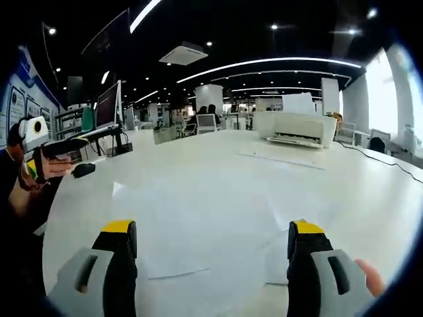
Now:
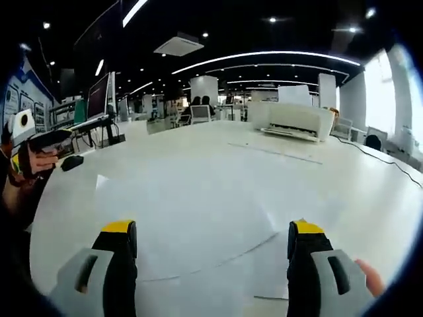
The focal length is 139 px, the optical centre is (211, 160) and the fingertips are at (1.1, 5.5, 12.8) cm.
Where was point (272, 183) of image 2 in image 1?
[278, 189]
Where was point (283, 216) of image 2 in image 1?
[287, 217]
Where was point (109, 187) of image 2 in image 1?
[121, 194]
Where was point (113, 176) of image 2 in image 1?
[124, 183]
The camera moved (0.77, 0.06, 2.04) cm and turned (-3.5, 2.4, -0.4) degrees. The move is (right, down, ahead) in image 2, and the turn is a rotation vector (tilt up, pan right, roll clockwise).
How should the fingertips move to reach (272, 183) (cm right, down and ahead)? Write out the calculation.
Same point in image 1: (278, 189)
Lens distortion: small
Corrected for the turn = (278, 189) rotated by (3.5, -2.4, 0.4) degrees = (270, 180)
Disparity in y = 180 - 183 = -3 px, too small to triangulate
Depth ≈ 21.2 cm
Right of the camera ≈ 10.0 cm
Down from the camera ≈ 3.9 cm
From the fingertips = (right, down, depth) - fingertips = (10.0, 3.9, 21.2) - (1.1, 5.5, 12.8) = (8.9, -1.6, 8.4) cm
Between the fingers? no
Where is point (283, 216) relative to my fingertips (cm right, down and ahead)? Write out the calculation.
Same point in image 1: (287, 217)
Lens distortion: too large to triangulate
Depth ≈ 14.3 cm
Right of the camera ≈ 8.7 cm
Down from the camera ≈ 6.8 cm
From the fingertips = (right, down, depth) - fingertips = (8.7, 6.8, 14.3) - (1.1, 5.5, 12.8) = (7.6, 1.3, 1.5) cm
Between the fingers? no
